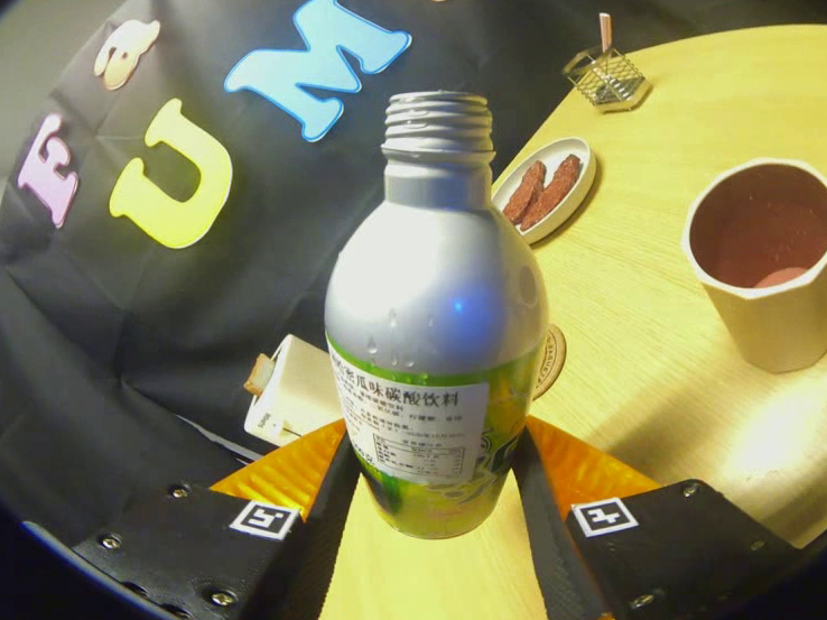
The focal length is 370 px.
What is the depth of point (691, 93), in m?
0.367
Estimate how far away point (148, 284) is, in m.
0.626
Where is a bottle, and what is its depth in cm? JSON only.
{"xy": [434, 316], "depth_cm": 7.6}
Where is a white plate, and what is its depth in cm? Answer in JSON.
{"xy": [568, 146], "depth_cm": 52.6}
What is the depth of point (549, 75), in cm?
71.9
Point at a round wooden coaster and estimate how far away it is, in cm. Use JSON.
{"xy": [554, 355], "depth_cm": 31.9}
